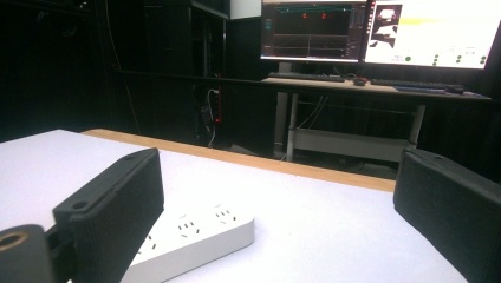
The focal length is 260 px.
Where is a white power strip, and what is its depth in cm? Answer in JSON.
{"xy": [192, 238], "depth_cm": 24.2}
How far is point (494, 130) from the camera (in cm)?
165.3
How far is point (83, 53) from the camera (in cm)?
128.2
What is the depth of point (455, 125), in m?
1.726
